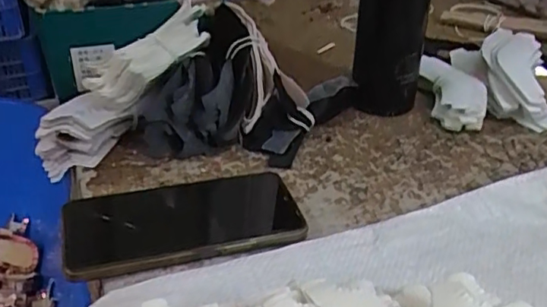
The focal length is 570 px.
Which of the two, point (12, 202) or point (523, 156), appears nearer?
point (523, 156)

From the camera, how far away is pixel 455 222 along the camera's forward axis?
1.367 feet

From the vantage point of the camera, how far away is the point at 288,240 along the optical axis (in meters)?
0.394

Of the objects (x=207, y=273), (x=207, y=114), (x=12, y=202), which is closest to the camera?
(x=207, y=273)

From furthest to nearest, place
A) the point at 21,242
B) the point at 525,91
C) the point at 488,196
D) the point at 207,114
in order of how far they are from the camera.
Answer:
the point at 21,242 > the point at 525,91 > the point at 207,114 > the point at 488,196

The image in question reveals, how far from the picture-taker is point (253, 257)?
379 millimetres

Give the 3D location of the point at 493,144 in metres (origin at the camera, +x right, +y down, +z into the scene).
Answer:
(0.201, -0.008, 0.523)

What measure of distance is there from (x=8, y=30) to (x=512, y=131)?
154.3 cm

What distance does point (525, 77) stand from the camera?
1.841ft

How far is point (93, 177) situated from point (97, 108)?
6.6 cm

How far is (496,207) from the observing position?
0.431 m

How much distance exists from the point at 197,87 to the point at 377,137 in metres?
0.176

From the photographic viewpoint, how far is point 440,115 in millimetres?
557

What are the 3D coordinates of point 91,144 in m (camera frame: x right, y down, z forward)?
(-0.152, -0.007, 0.478)

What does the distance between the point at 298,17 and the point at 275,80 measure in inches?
12.63

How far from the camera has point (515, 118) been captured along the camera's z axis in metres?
0.550

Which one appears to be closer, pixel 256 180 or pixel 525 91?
pixel 256 180

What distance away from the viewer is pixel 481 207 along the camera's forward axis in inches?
16.85

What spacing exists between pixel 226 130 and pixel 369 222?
15.3cm

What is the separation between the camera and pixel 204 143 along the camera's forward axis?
0.498m

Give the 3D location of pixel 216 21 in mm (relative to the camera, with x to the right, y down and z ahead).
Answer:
(-57, -131, 566)

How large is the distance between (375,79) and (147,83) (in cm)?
21.7

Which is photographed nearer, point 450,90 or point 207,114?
point 207,114
